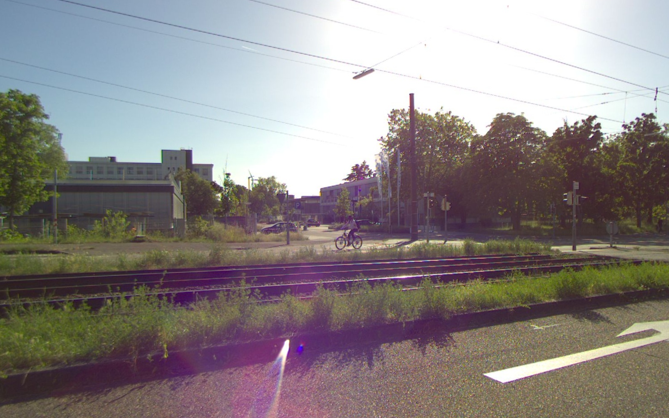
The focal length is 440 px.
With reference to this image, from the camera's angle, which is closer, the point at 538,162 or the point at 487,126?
the point at 538,162

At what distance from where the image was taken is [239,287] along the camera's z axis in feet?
27.9

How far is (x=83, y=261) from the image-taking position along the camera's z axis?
37.7ft

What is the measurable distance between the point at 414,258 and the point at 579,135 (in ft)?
123

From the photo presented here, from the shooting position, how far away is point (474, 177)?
48303mm

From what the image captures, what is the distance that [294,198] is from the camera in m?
36.1

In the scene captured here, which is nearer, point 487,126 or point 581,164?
point 581,164

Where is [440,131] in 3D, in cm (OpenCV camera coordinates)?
(1543, -1078, 6421)

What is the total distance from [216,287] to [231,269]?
10.6 feet

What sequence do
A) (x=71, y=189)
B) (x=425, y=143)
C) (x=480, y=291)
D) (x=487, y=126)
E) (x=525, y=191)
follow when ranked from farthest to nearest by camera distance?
1. (x=425, y=143)
2. (x=487, y=126)
3. (x=525, y=191)
4. (x=71, y=189)
5. (x=480, y=291)

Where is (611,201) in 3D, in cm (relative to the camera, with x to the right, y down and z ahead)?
(3631, -92, 5702)

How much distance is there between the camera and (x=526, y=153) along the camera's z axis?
149 ft

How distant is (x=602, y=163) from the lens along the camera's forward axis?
4704 centimetres

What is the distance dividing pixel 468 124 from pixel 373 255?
5310cm

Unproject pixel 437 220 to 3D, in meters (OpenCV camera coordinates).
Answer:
(12.92, 1.38, 55.16)

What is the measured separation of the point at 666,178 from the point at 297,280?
188 ft

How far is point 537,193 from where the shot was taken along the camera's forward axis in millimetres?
44029

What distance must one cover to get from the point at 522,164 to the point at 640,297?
3940cm

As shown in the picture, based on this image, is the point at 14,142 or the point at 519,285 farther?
the point at 14,142

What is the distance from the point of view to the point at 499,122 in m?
47.2

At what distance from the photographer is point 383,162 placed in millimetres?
56938

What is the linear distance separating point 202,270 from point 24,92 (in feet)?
68.4

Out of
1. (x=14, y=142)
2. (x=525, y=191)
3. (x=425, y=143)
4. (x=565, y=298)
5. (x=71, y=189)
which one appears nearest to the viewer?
(x=565, y=298)
